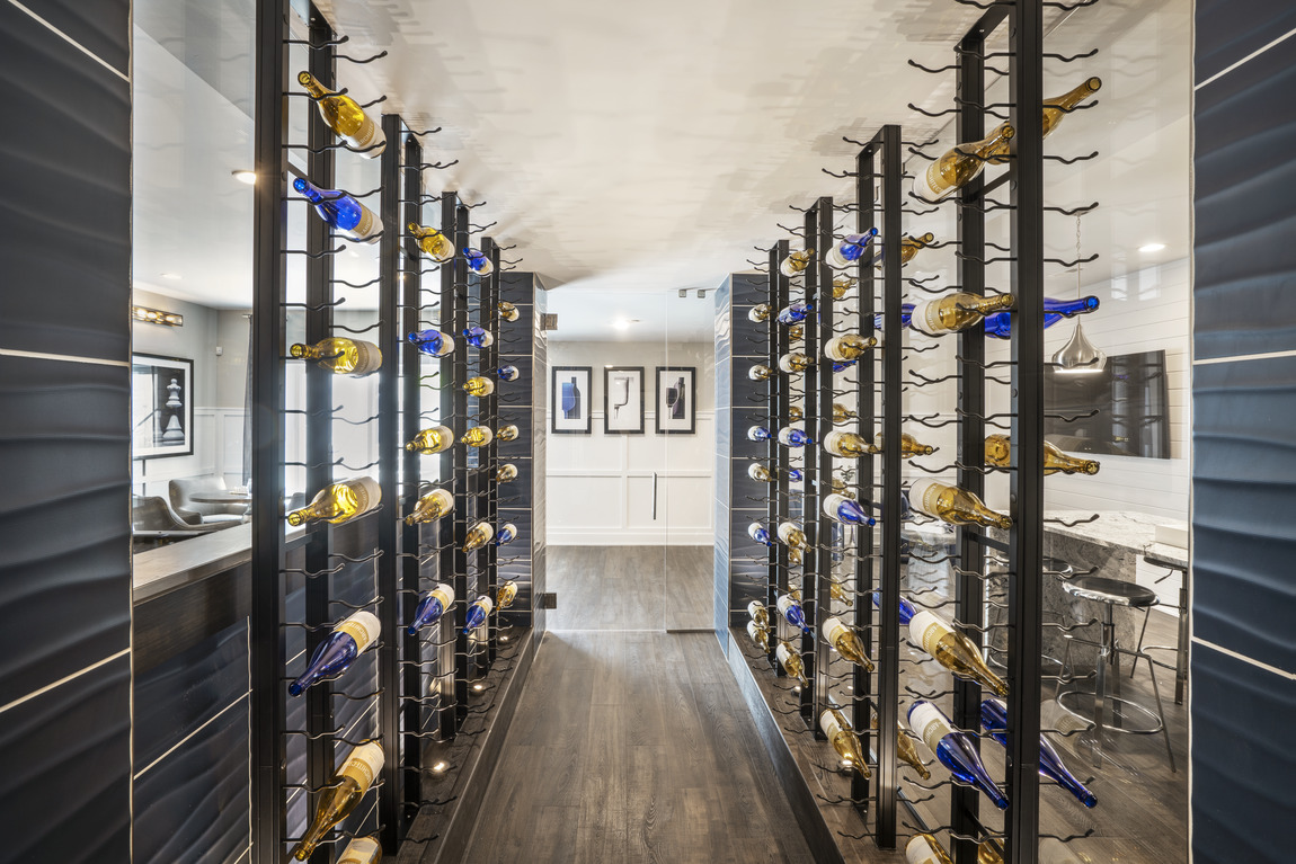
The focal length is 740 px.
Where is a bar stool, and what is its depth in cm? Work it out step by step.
Location: (1106, 659)
Endpoints: (1100, 577), (1100, 763)
Apparent size = 763 - 577 = 186 px
Actual size ≈ 70.0 cm
Distance from the camera = focal length * actual size / apparent size = 740 * 70.0 / 186 = 278.5 cm
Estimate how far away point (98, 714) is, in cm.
211.1
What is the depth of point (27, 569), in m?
1.934
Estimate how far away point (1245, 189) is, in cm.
214.6
